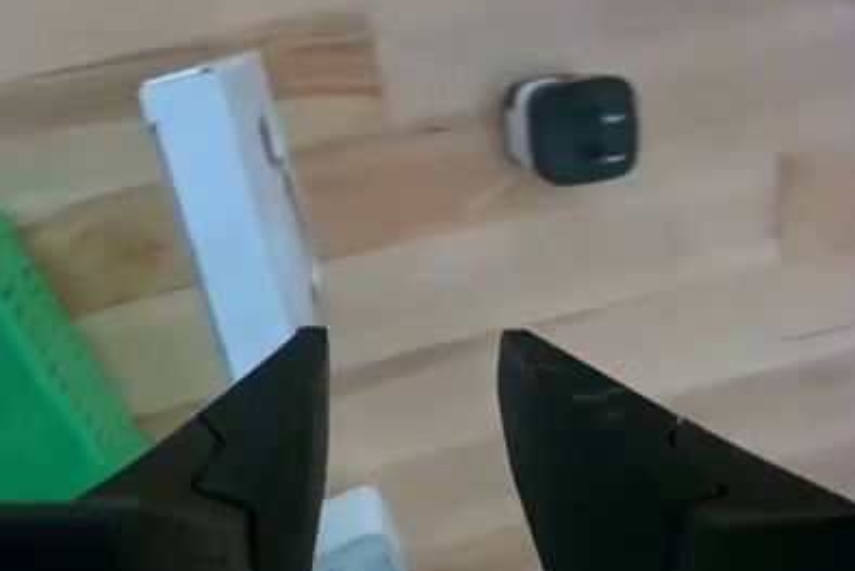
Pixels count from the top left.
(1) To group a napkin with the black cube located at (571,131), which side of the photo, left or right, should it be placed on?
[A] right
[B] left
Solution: A
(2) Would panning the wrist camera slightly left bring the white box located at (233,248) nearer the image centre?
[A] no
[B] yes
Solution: B
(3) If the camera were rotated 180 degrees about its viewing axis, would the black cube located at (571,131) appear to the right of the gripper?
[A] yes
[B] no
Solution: B
